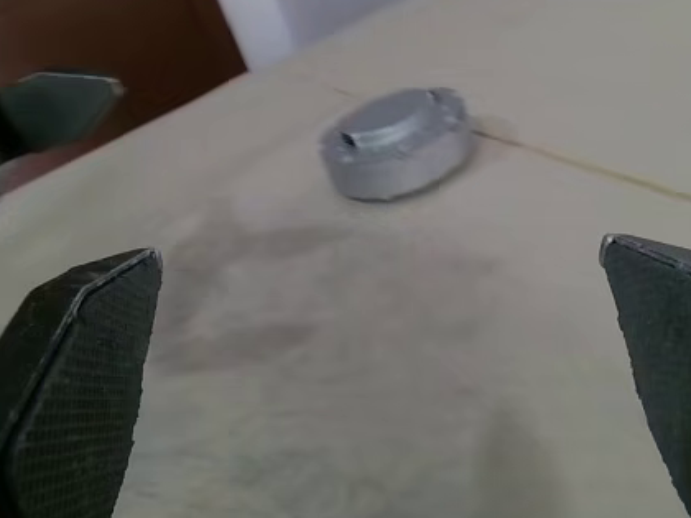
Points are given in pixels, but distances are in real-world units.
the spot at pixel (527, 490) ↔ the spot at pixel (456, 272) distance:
4 inches
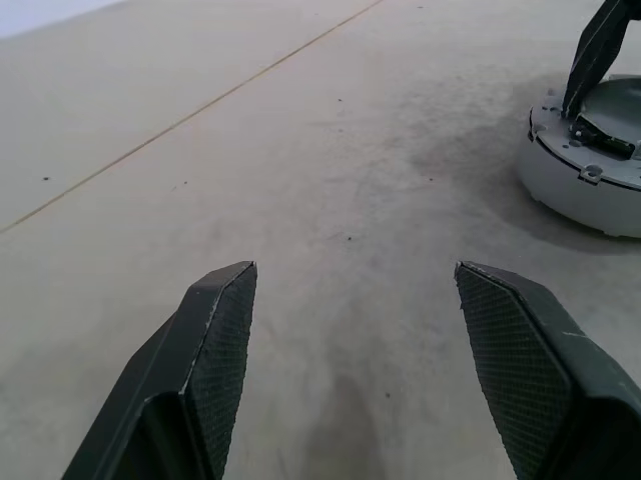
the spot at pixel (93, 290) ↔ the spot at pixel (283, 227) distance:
3 inches
